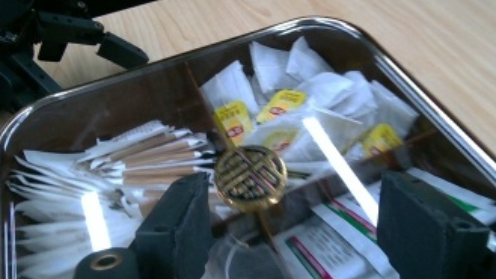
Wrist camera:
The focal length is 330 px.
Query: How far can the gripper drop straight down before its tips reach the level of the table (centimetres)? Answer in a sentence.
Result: The fingertips are 11.0 cm off the table.
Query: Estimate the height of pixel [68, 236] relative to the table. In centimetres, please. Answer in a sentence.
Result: Measured up from the table, pixel [68, 236] is at 5.3 cm.
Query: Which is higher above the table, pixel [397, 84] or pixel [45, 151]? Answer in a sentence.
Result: Of pixel [397, 84] and pixel [45, 151], pixel [397, 84] is higher.
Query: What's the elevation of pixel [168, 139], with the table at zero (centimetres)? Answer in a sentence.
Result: Pixel [168, 139] is 4.0 cm above the table.
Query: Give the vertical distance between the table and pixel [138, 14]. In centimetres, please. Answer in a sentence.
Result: Relative to the table, the height of pixel [138, 14] is 0.0 cm.
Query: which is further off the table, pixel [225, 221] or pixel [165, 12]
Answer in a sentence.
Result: Of pixel [225, 221] and pixel [165, 12], pixel [225, 221] is higher.
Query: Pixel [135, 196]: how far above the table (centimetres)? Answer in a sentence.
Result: Measured up from the table, pixel [135, 196] is at 5.4 cm.
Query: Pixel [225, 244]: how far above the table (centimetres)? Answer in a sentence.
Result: Pixel [225, 244] is 5.6 cm above the table.
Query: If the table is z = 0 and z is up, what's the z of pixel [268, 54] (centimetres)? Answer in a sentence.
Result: Relative to the table, the height of pixel [268, 54] is 5.0 cm.
